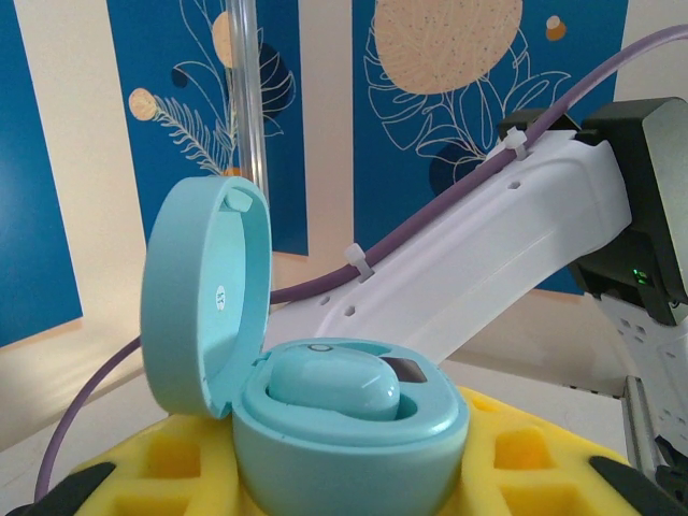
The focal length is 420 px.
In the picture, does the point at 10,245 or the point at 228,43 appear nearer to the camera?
the point at 10,245

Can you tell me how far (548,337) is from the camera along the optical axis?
28.31 inches

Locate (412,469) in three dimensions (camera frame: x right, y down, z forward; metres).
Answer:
(0.010, 0.031, 0.061)

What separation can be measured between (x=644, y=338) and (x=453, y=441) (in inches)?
10.37

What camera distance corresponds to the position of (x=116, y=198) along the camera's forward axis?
2.174 ft

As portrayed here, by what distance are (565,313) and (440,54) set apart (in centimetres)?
47.6

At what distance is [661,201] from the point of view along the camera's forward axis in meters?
0.178

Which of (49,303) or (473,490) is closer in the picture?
(473,490)

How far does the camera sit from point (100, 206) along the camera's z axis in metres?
0.640

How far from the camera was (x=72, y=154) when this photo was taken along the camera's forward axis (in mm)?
596

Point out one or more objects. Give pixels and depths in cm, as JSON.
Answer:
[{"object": "open light blue case", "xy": [323, 409], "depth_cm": 6.8}]

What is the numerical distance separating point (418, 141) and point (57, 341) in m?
0.649

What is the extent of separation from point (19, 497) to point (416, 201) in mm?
687

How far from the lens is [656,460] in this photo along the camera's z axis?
49.9 centimetres

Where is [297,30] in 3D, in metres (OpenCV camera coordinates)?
(-0.091, -0.428, 0.798)

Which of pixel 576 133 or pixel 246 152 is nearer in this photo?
pixel 576 133

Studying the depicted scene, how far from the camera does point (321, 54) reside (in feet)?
2.586

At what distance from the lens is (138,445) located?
0.070 metres
